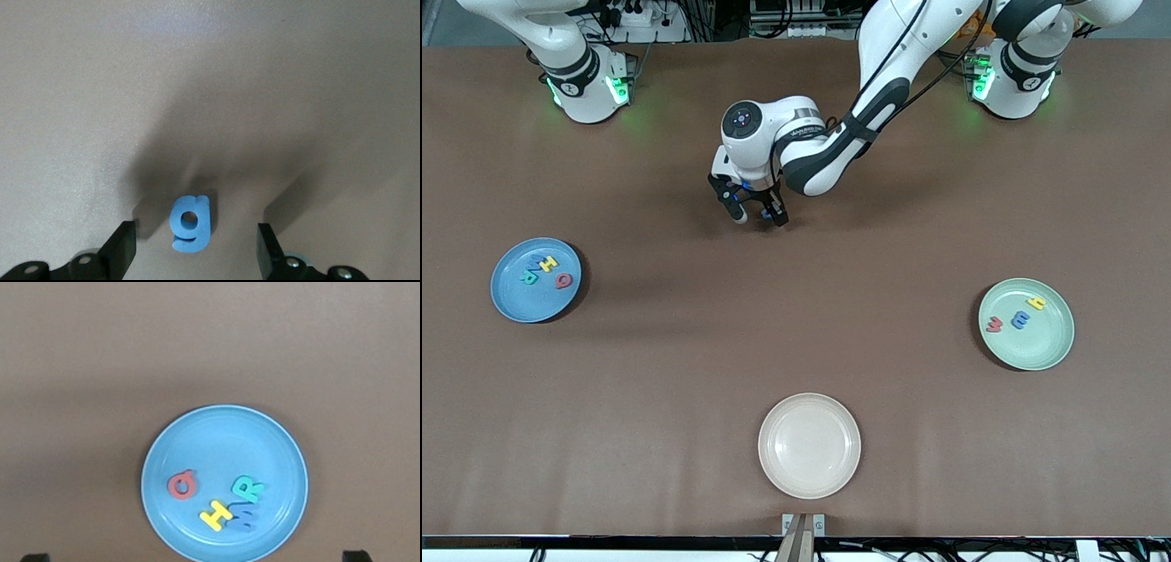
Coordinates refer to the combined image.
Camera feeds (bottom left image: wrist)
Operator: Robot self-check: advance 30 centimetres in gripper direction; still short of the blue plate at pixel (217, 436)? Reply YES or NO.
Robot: YES.
